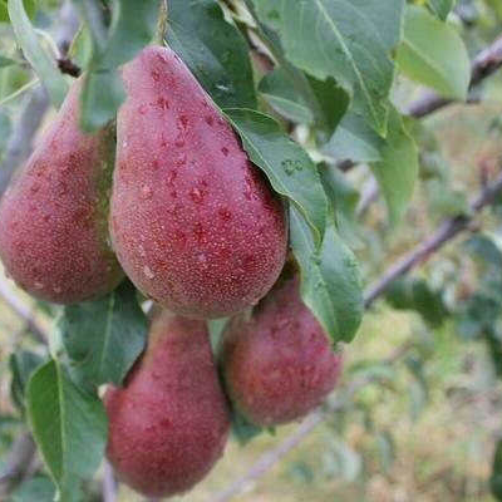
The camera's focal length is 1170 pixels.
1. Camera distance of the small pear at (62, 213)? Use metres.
0.489 metres
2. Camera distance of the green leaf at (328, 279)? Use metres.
0.483 metres
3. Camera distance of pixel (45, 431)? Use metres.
0.525 metres
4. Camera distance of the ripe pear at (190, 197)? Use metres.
0.439 metres
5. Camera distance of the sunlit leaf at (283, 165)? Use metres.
0.442 metres
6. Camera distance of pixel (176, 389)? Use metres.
0.561 metres
